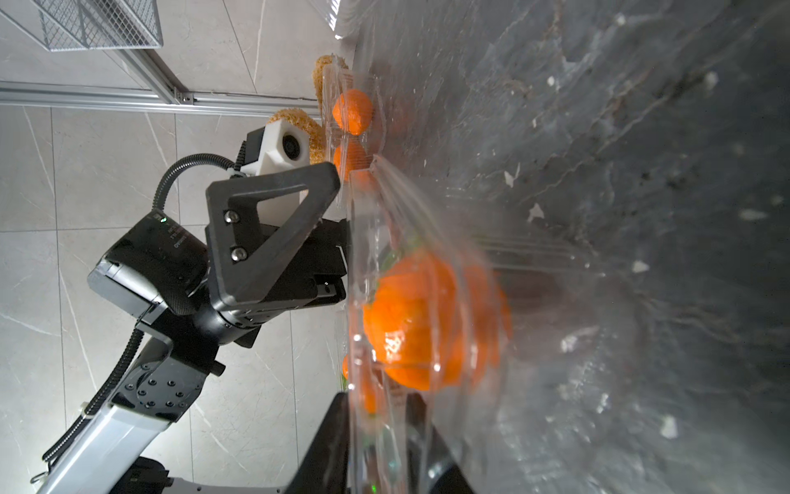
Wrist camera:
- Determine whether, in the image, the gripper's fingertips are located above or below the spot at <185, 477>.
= above
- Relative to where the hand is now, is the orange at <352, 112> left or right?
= left
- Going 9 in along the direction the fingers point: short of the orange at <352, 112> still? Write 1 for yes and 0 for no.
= 1
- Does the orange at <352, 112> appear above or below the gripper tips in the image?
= above
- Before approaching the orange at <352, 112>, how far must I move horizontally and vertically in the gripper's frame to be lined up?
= left 1.7 in and up 2.9 in
